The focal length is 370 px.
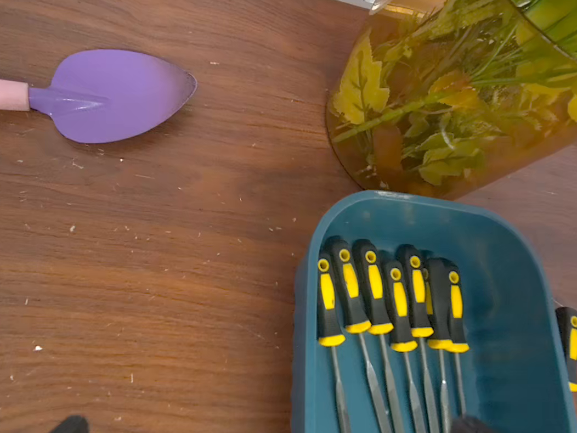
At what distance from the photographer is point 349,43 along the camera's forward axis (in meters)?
0.38

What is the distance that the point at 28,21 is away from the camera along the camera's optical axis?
0.28 m

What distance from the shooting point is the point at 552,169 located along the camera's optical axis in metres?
0.40

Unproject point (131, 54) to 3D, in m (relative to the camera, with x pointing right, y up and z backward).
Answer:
(-0.123, 0.118, -0.279)

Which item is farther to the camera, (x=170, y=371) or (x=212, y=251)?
(x=212, y=251)

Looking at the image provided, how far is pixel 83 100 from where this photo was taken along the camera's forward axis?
260 millimetres

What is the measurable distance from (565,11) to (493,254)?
5.66 inches

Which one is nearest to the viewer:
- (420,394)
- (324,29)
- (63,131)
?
(63,131)

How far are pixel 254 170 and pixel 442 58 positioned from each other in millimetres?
148

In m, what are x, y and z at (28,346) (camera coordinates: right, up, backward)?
(-0.156, -0.073, -0.212)

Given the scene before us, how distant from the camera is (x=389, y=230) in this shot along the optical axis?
283mm

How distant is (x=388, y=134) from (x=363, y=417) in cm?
18.3

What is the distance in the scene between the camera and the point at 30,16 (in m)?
0.28

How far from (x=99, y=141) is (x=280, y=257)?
15.2cm

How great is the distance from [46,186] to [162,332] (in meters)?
0.12

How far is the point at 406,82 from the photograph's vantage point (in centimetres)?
23.2

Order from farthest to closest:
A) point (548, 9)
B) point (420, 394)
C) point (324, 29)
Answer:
point (324, 29) → point (420, 394) → point (548, 9)

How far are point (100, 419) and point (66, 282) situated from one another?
0.08 meters

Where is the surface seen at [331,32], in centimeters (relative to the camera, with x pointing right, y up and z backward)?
(4.1, 17.2, -37.2)

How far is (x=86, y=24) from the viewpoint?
0.29m

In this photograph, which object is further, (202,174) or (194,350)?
(202,174)

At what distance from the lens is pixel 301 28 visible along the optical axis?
0.36 metres

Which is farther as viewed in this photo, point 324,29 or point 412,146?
point 324,29
